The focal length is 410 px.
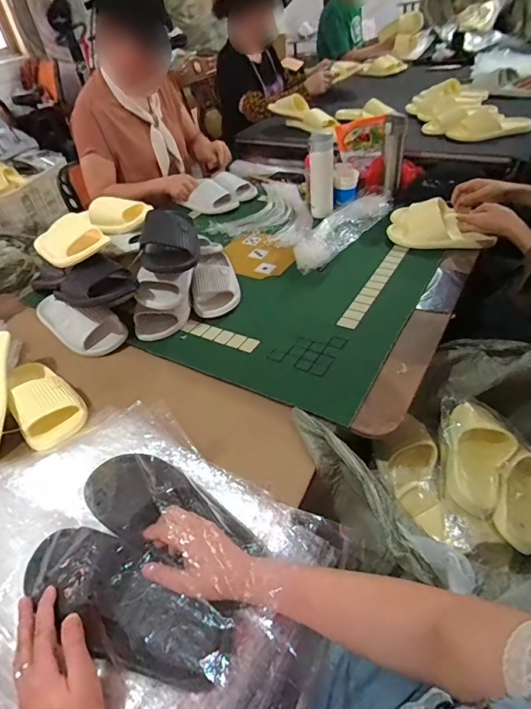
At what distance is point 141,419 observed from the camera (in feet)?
2.212

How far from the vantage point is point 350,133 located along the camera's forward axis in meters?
1.292

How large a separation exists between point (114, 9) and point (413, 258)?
111.3 cm

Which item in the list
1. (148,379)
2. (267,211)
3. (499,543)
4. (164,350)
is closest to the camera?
(499,543)

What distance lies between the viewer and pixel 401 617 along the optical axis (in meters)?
0.400

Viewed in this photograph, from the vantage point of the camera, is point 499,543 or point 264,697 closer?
point 264,697

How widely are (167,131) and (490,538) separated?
4.730ft

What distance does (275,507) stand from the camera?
1.826 ft

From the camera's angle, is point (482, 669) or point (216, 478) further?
point (216, 478)

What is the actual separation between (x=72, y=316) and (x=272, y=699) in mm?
750

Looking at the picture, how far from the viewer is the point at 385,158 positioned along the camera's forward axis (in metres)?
1.252

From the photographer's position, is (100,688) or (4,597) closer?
(100,688)

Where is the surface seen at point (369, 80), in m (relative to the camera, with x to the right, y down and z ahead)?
(0.515, -1.352, 2.049)

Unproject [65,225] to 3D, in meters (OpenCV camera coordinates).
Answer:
(-0.405, -0.261, 0.839)

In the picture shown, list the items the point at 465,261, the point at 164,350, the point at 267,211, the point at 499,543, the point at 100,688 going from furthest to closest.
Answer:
the point at 267,211, the point at 465,261, the point at 164,350, the point at 499,543, the point at 100,688

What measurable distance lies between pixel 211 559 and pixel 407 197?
1.212 meters

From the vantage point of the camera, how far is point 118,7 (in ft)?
3.902

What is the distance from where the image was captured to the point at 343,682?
1.626ft

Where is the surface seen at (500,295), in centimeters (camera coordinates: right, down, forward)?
(60.6, -15.3, 106.6)

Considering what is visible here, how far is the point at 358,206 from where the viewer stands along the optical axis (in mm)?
1164

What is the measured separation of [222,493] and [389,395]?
308 mm

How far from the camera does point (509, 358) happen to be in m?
0.818

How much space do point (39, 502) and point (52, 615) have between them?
0.185 meters
